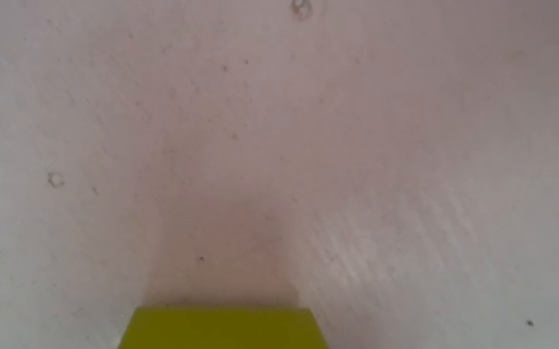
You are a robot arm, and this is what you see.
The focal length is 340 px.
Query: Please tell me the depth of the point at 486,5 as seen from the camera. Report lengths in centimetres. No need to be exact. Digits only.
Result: 9
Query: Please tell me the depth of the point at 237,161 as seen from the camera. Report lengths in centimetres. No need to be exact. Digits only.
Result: 9
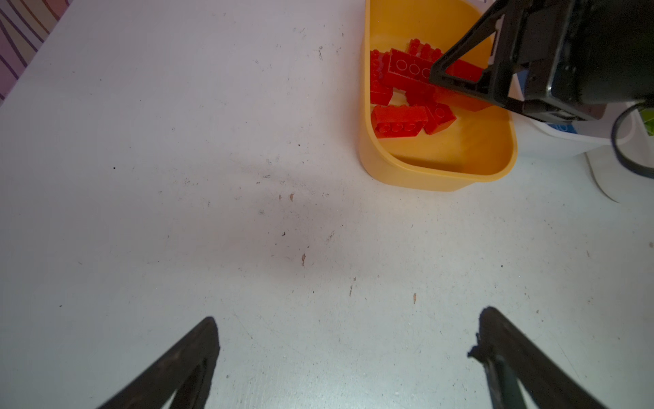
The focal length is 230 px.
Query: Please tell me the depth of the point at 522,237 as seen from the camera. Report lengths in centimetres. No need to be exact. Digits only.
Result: 28
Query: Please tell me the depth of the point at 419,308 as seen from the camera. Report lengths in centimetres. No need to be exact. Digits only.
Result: 24
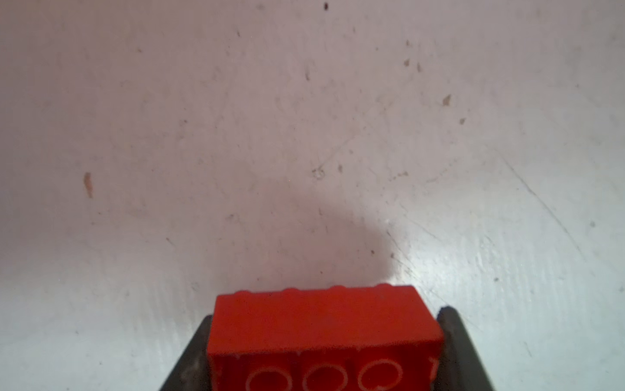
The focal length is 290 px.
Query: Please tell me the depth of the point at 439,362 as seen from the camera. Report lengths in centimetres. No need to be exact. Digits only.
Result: 8
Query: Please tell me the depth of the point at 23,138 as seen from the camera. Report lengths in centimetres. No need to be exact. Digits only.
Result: 11
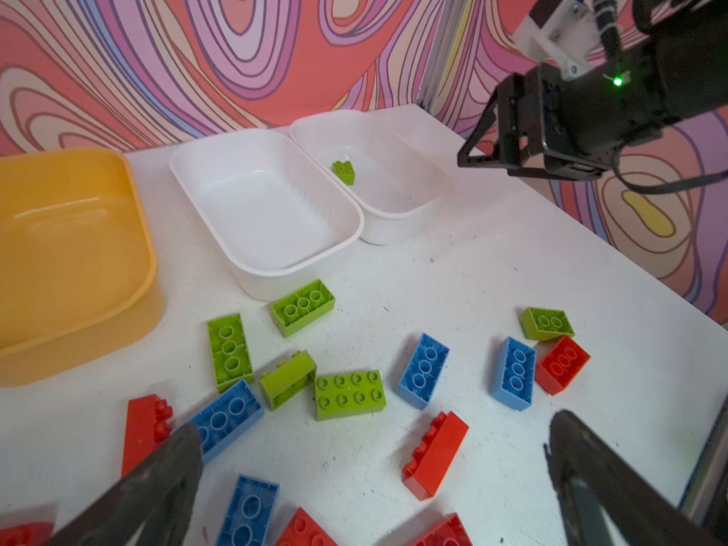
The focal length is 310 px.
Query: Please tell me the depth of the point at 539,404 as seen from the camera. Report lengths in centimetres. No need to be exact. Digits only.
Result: 33
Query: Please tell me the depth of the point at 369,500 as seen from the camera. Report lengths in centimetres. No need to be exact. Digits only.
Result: 25
